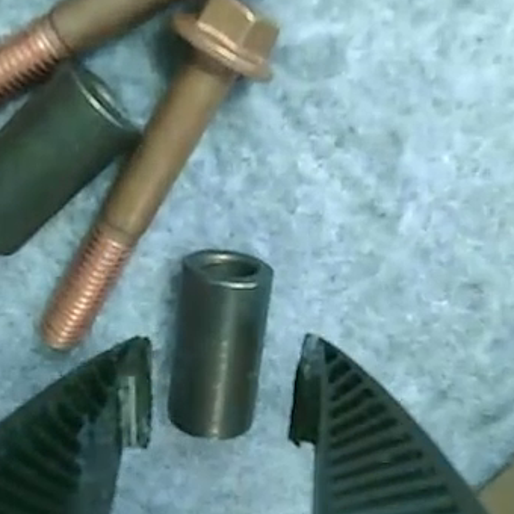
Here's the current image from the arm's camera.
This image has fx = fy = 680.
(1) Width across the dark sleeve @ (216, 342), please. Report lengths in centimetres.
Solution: 1.7 centimetres.
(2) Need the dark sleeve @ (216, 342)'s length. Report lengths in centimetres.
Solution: 3.7 centimetres.
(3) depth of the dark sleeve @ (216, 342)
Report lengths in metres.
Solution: 0.129 metres.
